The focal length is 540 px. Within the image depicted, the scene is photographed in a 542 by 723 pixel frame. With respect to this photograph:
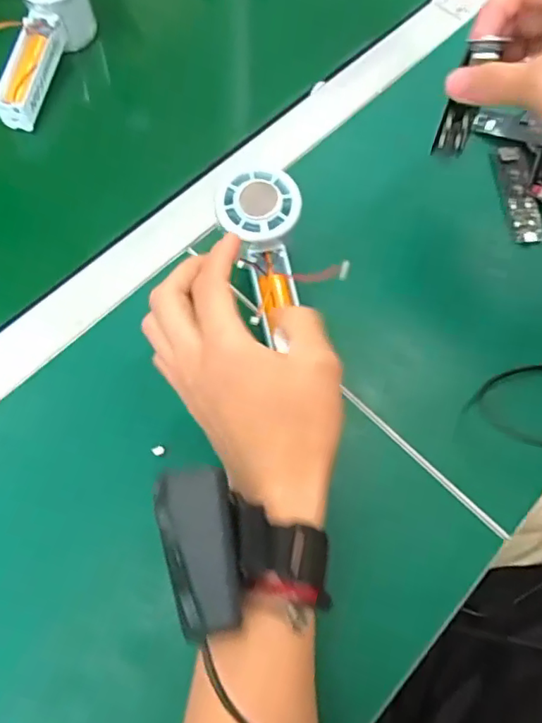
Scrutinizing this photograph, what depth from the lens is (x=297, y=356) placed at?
27.6 cm

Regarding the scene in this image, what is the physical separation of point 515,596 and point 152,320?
0.363 metres

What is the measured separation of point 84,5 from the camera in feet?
1.485

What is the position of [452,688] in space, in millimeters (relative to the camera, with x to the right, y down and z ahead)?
(119, 215, 375)

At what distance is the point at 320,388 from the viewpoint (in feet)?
0.894

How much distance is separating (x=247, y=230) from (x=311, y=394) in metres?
0.139

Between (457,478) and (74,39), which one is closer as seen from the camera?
(457,478)

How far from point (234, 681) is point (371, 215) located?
36.3 cm

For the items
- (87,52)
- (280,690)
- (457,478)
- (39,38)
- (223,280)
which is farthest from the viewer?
(87,52)

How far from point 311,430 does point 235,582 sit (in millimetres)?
77

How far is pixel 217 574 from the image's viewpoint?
0.777 ft

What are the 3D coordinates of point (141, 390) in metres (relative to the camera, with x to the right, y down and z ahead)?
(-0.090, 0.020, 0.372)

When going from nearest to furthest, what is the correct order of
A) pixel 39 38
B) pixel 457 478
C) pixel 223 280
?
pixel 223 280 < pixel 457 478 < pixel 39 38

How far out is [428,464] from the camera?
0.373 metres

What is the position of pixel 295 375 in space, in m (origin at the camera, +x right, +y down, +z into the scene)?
(0.012, 0.007, 0.269)

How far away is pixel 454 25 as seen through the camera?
522mm

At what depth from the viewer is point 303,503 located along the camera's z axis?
0.878 ft

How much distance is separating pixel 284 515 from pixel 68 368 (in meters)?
0.193

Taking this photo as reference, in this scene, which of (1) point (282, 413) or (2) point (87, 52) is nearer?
(1) point (282, 413)

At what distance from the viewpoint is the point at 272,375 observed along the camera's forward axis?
0.264m

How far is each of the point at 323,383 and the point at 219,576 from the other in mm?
102

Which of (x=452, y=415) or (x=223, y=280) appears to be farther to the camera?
(x=452, y=415)

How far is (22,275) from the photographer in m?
1.087
